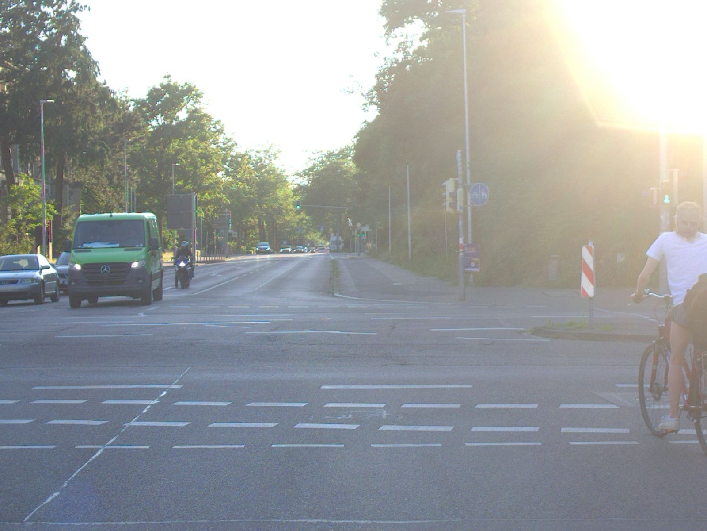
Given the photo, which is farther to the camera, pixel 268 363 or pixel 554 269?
pixel 554 269

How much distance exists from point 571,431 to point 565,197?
109 feet

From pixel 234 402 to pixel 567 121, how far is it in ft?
125

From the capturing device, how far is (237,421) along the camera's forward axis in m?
12.9

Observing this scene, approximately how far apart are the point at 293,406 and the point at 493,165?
3479 centimetres

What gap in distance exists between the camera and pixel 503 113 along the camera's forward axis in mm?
50222

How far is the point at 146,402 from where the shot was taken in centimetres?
1428

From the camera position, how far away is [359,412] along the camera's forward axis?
44.2ft

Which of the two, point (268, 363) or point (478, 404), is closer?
point (478, 404)

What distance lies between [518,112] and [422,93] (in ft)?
11.0

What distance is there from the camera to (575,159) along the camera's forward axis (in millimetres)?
45383

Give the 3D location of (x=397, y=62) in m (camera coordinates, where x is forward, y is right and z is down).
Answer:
(55.20, 1.60, -7.37)

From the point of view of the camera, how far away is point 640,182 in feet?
142

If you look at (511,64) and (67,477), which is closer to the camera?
(67,477)

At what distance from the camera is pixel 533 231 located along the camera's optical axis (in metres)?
45.3

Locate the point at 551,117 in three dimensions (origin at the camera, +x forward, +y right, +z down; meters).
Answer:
(50.08, 6.56, -4.86)

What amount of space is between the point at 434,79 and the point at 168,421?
4419 cm

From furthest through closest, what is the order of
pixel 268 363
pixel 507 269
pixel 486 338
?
pixel 507 269 > pixel 486 338 > pixel 268 363

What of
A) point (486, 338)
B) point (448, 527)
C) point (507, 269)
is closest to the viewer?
point (448, 527)

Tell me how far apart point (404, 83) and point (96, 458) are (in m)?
41.8

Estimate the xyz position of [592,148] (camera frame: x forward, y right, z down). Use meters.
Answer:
(42.68, 6.76, -3.26)

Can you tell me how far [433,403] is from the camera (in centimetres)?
1414

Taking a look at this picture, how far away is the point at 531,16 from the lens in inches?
1917
